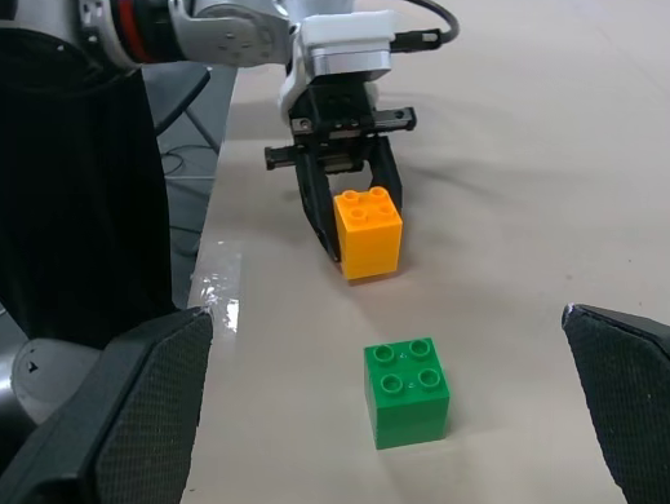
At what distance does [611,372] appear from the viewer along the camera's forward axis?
8.5 centimetres

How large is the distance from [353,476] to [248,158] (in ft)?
0.83

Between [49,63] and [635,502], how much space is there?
1.179 feet

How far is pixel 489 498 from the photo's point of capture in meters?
0.20

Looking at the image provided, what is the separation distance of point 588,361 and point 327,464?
0.477 ft

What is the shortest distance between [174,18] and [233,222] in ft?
0.41

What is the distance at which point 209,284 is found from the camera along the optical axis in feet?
0.96

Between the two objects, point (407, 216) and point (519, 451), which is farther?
point (407, 216)

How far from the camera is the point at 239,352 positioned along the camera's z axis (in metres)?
0.26

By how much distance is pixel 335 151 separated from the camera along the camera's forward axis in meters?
0.31

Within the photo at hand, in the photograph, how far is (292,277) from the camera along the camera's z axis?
292 mm

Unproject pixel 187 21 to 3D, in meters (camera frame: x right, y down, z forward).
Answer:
(-0.085, -0.133, 0.298)

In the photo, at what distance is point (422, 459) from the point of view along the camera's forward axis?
210mm

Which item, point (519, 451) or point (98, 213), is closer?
point (519, 451)

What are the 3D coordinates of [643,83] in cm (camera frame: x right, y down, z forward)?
(27.0, -14.8, 44.5)

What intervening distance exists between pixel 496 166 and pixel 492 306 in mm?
133

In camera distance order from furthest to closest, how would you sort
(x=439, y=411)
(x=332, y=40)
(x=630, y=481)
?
(x=332, y=40)
(x=439, y=411)
(x=630, y=481)

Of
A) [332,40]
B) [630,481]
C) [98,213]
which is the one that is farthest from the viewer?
[98,213]

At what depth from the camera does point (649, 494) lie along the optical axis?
0.07m

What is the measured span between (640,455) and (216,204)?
307 millimetres

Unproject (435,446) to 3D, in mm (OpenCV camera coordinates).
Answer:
(43, 83, 214)

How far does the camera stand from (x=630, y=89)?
17.23 inches

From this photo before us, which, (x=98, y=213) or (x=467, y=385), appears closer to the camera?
(x=467, y=385)
